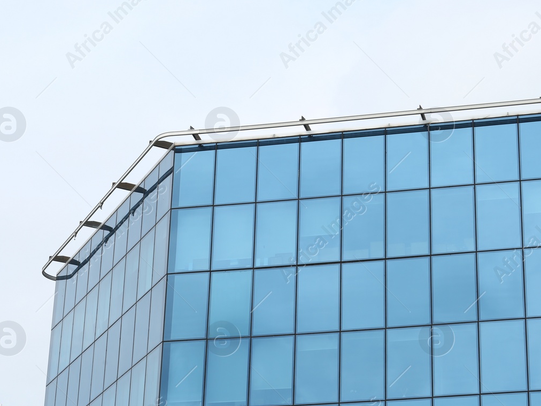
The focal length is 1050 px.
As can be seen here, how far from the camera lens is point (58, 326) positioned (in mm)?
44828

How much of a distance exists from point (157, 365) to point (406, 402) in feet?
28.0

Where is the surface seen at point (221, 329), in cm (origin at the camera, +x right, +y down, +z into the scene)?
(-165, 422, 3508)

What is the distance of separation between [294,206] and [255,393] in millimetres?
6539

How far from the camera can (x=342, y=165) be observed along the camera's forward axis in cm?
3609

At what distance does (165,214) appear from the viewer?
37303 millimetres

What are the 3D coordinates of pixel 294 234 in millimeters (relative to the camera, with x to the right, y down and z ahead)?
(827, 1055, 35589)

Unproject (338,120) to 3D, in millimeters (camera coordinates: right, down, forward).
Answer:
(2343, -2851, 36268)

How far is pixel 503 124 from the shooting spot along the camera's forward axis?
3517 cm

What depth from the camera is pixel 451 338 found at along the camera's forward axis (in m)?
32.9

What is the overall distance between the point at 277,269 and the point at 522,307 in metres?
8.21

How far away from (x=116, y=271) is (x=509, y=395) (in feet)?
52.5

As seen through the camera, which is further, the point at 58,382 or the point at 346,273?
the point at 58,382

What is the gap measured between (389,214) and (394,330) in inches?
158

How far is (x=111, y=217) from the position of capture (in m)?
41.7

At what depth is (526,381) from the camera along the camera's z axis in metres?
31.8

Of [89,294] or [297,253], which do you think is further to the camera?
[89,294]

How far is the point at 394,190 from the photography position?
116ft

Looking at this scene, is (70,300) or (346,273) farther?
(70,300)

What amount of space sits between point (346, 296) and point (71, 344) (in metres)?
14.0

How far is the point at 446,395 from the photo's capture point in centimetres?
3228
